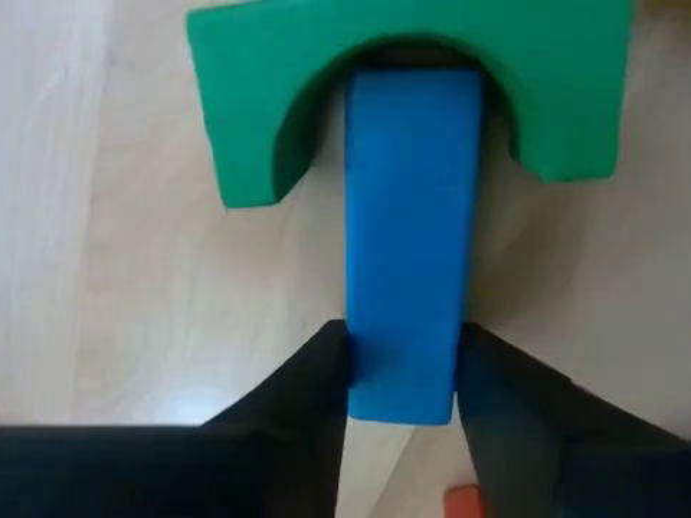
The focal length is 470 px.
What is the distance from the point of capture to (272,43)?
0.230 feet

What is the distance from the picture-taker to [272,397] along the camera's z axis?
0.068 metres

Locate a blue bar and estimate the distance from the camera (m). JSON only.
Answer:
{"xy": [408, 236], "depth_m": 0.089}

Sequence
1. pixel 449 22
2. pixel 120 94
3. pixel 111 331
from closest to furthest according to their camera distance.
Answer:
pixel 449 22, pixel 120 94, pixel 111 331

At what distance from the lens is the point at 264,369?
124mm

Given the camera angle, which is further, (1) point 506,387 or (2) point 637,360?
(2) point 637,360

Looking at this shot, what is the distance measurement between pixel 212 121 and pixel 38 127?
0.186 ft

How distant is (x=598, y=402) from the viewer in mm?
67

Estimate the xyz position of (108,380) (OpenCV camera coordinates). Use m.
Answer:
(-0.067, 0.034, 0.131)

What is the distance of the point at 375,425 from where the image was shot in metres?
0.129

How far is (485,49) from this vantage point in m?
0.069

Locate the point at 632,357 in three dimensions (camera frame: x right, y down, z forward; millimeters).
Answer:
(71, 25, 115)

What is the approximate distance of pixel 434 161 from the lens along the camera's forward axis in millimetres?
85

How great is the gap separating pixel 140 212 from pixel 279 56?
0.059 meters

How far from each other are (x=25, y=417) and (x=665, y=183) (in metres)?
0.182

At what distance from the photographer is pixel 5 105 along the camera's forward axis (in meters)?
0.104

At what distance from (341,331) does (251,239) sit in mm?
32

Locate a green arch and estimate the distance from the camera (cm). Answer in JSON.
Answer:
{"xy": [544, 72], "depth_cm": 6.9}

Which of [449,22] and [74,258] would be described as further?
[74,258]
